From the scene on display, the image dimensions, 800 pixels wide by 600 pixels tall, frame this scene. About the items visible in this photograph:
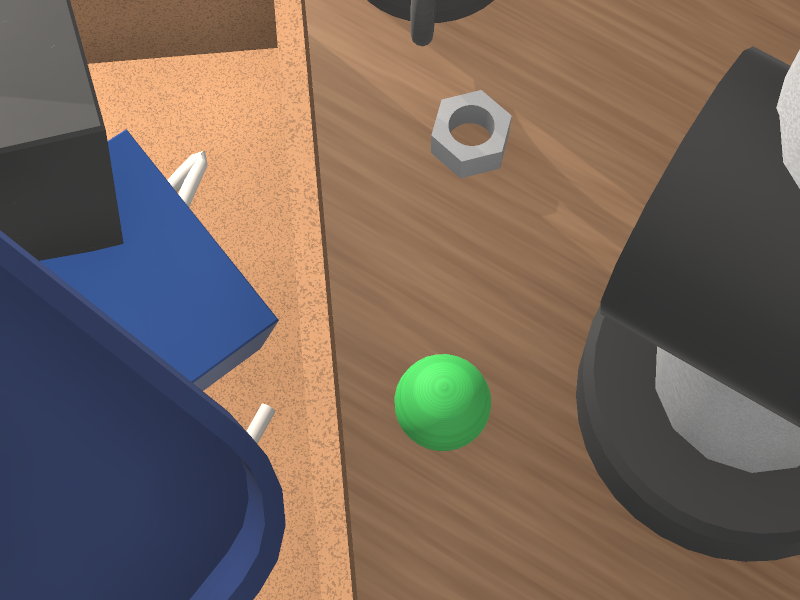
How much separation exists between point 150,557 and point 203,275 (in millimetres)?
129

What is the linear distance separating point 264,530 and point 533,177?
25.6 centimetres

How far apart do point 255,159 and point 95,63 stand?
0.295 feet

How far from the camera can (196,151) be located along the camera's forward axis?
0.731 metres

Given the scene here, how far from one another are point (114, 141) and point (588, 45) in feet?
0.757

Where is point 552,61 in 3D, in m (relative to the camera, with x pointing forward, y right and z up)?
(0.752, 0.070, 0.110)

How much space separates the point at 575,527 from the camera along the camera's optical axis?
670mm

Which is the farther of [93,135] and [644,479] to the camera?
[644,479]

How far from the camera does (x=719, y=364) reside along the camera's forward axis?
21.01 inches

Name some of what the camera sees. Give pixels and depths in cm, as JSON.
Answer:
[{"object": "ball", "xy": [442, 402], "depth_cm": 64.9}]

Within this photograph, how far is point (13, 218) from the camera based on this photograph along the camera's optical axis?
60.0 cm

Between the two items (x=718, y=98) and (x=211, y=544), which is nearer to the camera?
(x=718, y=98)

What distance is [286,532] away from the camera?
0.666m

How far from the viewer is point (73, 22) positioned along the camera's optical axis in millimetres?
577

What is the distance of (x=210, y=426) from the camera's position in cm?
53.1

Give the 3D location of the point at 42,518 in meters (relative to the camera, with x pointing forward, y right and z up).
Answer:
(0.564, -0.124, -0.076)

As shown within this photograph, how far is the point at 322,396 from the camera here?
18.07 inches

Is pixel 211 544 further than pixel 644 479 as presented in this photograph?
No
